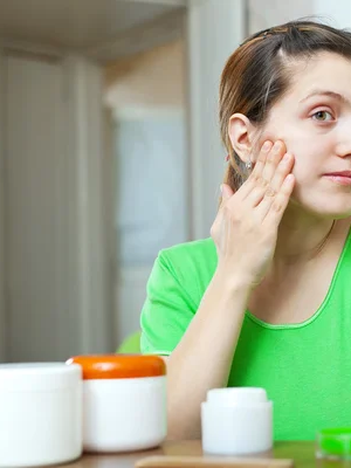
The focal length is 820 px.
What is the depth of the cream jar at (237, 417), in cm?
62.4
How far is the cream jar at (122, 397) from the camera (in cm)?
64.0
